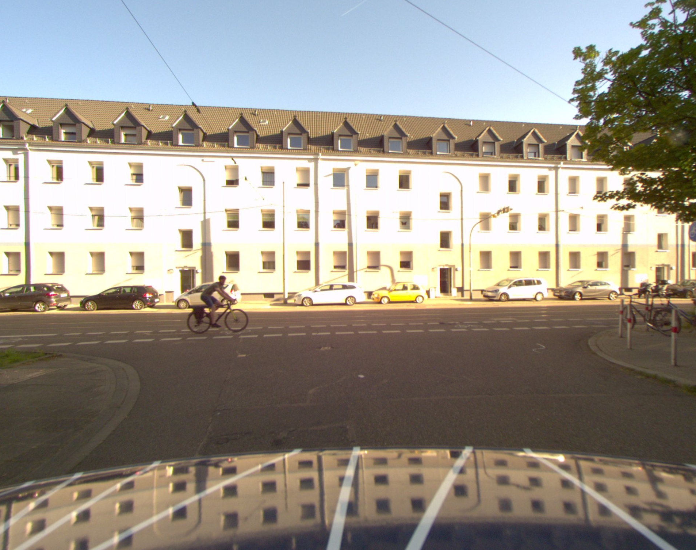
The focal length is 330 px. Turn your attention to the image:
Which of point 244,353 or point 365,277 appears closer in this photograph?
point 244,353

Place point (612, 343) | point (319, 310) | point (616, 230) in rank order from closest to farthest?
1. point (612, 343)
2. point (319, 310)
3. point (616, 230)

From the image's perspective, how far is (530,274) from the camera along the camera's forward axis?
1030 inches

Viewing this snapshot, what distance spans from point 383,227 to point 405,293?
599cm

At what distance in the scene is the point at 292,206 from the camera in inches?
964

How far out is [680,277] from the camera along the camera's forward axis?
27.6 m

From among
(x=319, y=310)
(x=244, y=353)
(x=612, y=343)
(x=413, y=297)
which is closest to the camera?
(x=244, y=353)

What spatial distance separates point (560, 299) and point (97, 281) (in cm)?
3271

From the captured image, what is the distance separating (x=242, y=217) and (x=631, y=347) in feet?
74.0

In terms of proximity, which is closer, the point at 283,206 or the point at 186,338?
the point at 186,338

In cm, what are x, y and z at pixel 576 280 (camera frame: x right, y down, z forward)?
(1869, 42, 2657)

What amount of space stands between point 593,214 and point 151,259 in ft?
112

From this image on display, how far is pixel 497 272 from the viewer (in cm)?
2592

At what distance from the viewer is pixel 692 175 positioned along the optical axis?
28.1 feet

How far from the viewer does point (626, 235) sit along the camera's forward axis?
2705cm

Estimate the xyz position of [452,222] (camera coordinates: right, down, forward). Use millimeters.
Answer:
(8235, -4041, 25717)

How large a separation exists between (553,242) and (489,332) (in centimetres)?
2086

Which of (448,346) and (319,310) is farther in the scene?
(319,310)

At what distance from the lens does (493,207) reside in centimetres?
2595

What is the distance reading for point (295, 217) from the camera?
24.5 metres

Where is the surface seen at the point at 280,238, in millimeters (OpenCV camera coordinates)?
(-4822, -2670, 24365)

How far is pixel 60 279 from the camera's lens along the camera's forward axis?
2304 cm

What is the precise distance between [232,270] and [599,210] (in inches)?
1168
